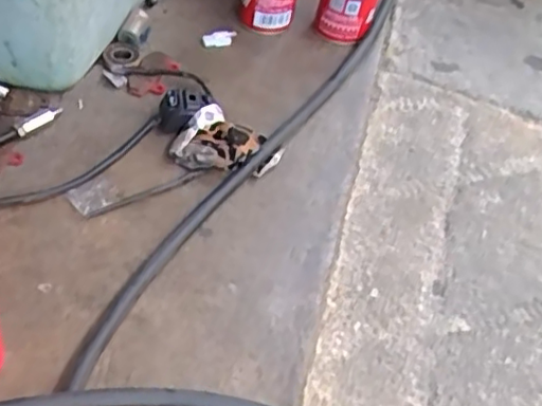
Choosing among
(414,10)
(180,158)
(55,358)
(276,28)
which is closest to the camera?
(55,358)

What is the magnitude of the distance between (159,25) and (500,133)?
41.6cm

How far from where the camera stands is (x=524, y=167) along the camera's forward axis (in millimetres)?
760

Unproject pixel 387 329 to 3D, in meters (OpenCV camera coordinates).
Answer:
(0.097, 0.107, 0.571)

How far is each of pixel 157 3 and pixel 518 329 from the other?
55.3 centimetres

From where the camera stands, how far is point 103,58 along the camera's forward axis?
725 mm

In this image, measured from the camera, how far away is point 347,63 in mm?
800

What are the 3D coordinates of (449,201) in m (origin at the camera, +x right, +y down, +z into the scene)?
(0.179, -0.001, 0.697)

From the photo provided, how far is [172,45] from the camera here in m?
0.772

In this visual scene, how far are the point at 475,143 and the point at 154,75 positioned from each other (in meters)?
0.365

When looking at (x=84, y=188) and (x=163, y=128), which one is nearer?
(x=84, y=188)

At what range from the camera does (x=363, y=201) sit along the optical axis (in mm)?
663

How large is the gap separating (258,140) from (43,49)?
0.753ft

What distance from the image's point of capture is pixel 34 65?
2.110ft

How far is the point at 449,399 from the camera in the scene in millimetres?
546

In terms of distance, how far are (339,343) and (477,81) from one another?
1.428 feet

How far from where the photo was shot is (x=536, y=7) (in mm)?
994

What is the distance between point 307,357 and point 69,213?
24.3 centimetres

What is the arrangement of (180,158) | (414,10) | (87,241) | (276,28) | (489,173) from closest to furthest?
(87,241)
(180,158)
(489,173)
(276,28)
(414,10)

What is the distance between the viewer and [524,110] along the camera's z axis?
826mm

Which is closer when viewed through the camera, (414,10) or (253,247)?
(253,247)

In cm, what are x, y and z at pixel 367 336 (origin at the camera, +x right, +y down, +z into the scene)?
(8.0, 11.2, 56.2)
